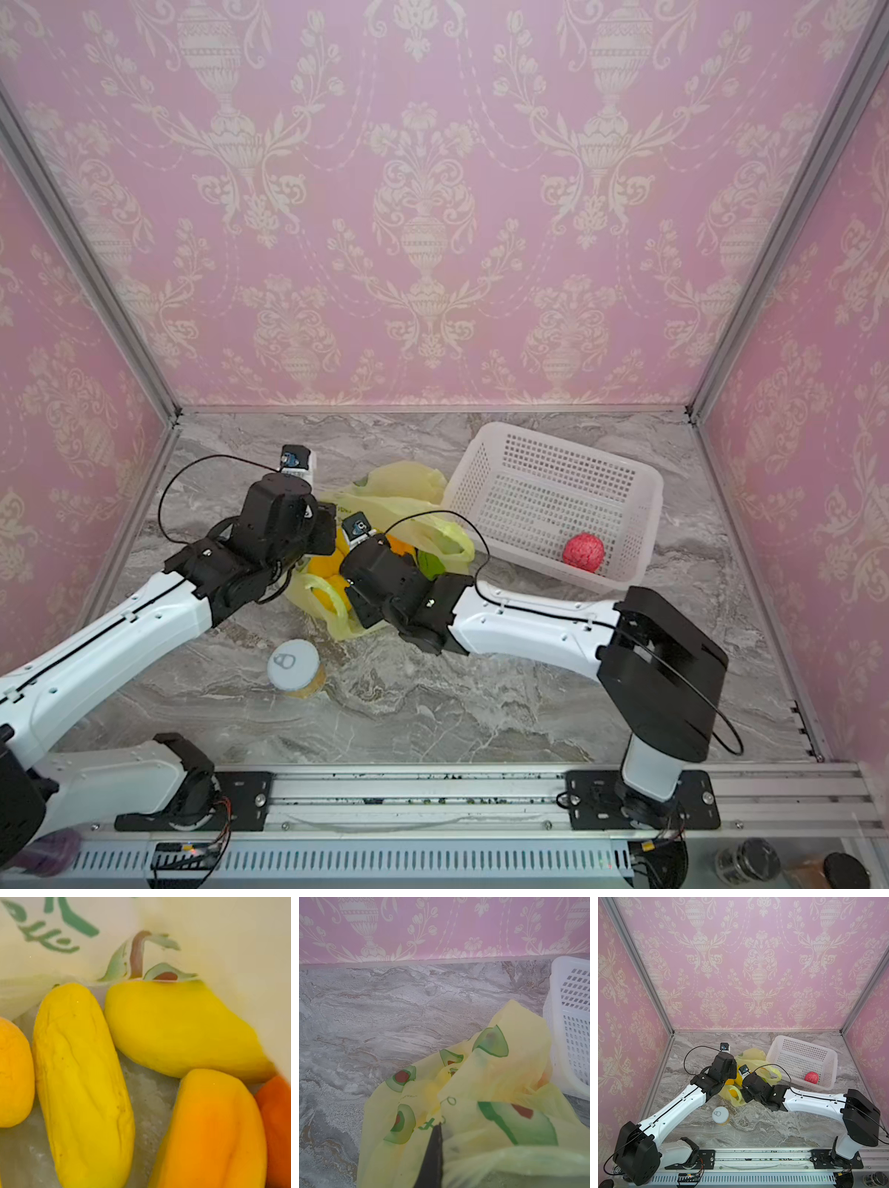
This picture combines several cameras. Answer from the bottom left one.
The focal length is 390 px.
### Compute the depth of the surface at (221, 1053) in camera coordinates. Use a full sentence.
Relative to the camera, the surface at (221, 1053) sits at a depth of 23.6 centimeters.

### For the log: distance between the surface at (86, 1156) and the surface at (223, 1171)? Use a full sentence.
The straight-line distance between the surface at (86, 1156) and the surface at (223, 1171) is 6.4 centimeters.

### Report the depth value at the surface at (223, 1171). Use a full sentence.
From the lens, the surface at (223, 1171) is about 19.4 centimeters away.

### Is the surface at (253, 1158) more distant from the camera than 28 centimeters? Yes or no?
no

